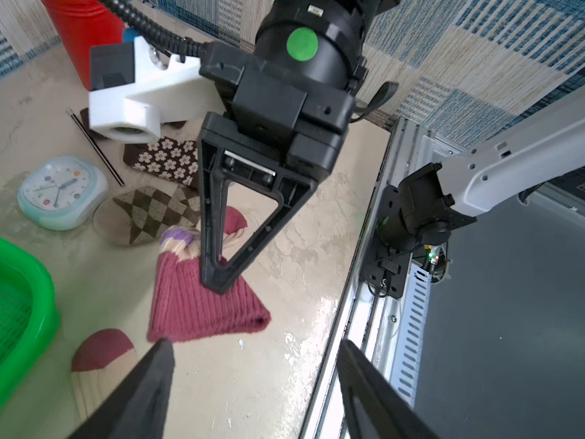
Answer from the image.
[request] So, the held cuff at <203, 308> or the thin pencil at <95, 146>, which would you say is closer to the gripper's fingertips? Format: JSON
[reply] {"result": "held cuff"}
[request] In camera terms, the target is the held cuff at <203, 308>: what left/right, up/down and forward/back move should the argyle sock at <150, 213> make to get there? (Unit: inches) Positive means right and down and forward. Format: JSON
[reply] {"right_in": 5.4, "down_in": 1.8, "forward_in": -9.4}
